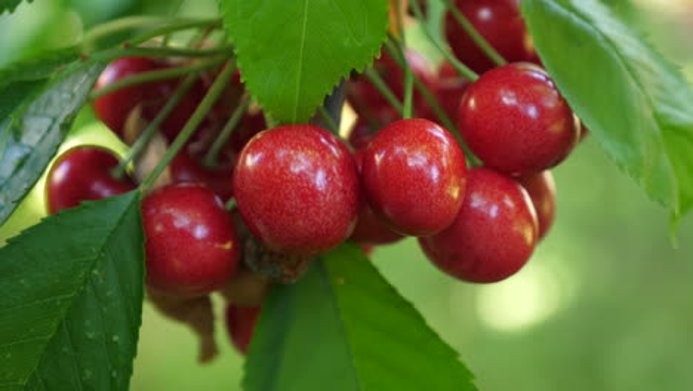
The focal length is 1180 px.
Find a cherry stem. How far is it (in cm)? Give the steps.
Pixel: (163, 52)
Edges: (89, 58), (231, 51)
Span in pixels = √((231 − 89)² + (58 − 51)²) = 142 px
True span ≈ 3.0 cm
Depth = focal length × true span ÷ span in pixels = 1180 × 3.0 ÷ 142 = 24.9 cm
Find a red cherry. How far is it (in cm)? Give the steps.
Pixel: (296, 188)
Edges: (270, 131), (325, 251)
Span in pixels = √((325 − 270)² + (251 − 131)²) = 132 px
True span ≈ 2.5 cm
Depth = focal length × true span ÷ span in pixels = 1180 × 2.5 ÷ 132 = 22.3 cm
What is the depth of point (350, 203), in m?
0.225
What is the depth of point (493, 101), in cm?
23.9
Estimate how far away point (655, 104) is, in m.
0.229
